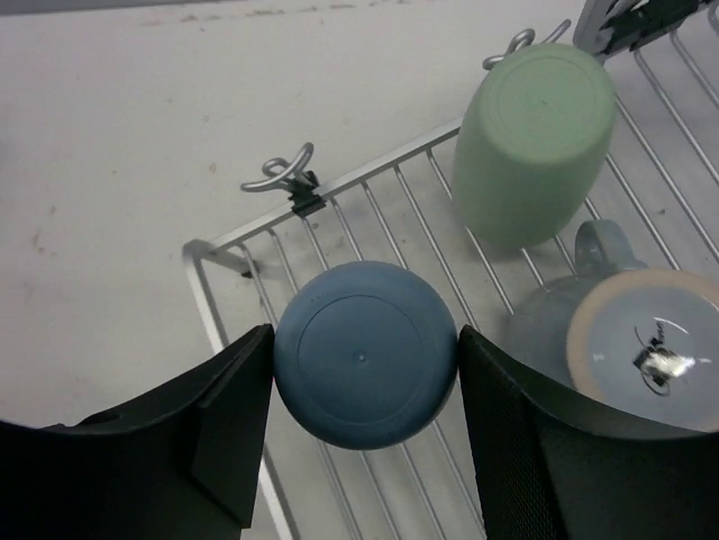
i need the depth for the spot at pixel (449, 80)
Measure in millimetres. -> 345mm
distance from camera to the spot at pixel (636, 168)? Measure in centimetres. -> 30.9cm
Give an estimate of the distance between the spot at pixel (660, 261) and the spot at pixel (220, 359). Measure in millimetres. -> 302mm
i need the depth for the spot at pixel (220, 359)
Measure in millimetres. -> 111mm
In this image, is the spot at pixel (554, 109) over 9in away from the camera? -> no
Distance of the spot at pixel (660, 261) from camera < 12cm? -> no
